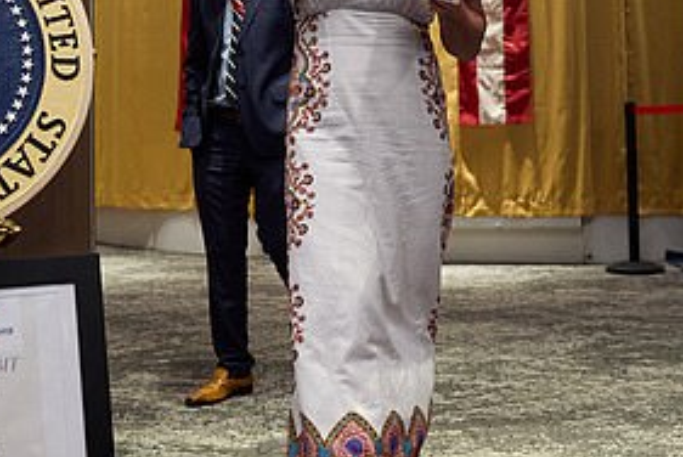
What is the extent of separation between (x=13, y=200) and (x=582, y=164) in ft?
15.3

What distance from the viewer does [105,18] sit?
7264mm

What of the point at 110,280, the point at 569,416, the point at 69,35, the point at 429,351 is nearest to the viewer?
the point at 69,35

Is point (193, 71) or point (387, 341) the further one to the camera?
point (193, 71)

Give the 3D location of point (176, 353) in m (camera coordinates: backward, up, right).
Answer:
(-3.73, -0.40, -0.54)

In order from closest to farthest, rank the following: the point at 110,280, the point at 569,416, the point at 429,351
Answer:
1. the point at 429,351
2. the point at 569,416
3. the point at 110,280

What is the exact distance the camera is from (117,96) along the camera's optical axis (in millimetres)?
7190

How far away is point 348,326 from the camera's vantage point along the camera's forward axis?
1.68 metres

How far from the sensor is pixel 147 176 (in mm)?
7119

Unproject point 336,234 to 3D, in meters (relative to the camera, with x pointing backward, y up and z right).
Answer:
(-1.68, -0.01, -0.01)

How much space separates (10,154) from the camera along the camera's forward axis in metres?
1.48

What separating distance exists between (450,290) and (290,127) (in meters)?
3.42

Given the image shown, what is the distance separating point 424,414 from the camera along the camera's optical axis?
5.77 ft

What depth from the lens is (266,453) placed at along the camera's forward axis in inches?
98.3

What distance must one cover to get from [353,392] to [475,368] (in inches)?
69.2

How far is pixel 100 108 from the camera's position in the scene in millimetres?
7340

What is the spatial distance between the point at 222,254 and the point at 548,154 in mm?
3236

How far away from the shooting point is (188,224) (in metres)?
7.10

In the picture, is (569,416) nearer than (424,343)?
No

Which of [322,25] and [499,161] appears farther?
[499,161]

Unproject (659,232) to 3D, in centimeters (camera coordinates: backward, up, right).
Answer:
(-601, -2, 173)

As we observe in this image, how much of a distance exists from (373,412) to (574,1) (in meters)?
4.48

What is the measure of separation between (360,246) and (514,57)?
4.26m
